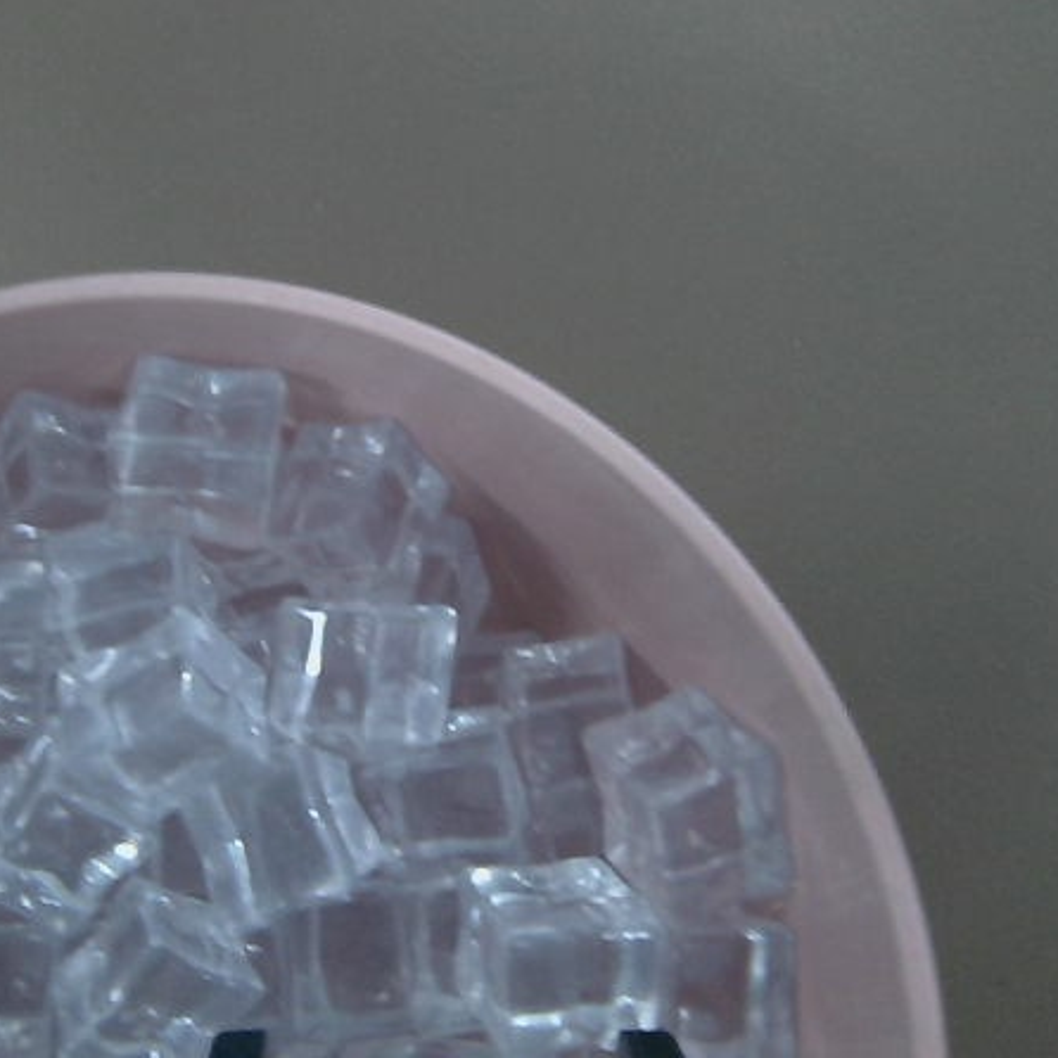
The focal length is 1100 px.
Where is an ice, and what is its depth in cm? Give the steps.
Position in the image: (689, 784)
Edge pixels: (670, 696), (716, 919)
Size in pixels = √((716 − 670)² + (919 − 696)²) = 228 px
Real size ≈ 3.1 cm
Distance from the camera = focal length × real size / size in pixels = 1100 × 3.1 / 228 = 15.0 cm
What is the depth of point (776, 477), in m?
0.228
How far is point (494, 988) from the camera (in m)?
0.155
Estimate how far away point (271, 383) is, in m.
0.163
